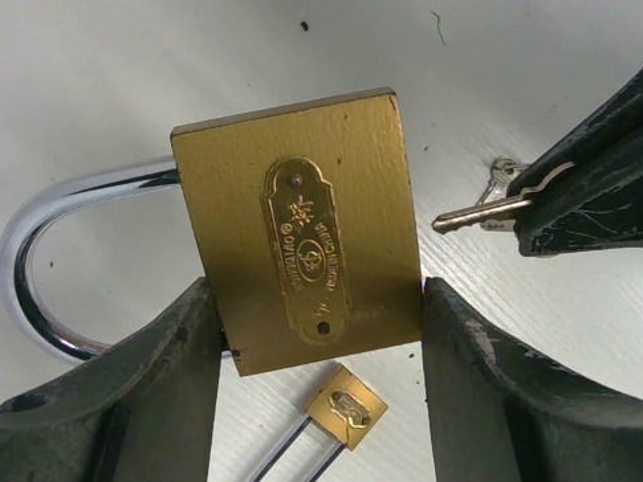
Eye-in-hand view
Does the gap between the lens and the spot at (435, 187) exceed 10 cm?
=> yes
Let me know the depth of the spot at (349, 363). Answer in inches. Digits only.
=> 10.5
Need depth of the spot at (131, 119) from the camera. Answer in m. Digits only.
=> 0.238
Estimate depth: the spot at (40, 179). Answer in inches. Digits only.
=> 9.1
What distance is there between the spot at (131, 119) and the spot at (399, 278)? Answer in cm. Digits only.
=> 15.2
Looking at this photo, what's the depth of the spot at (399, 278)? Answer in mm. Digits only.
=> 138
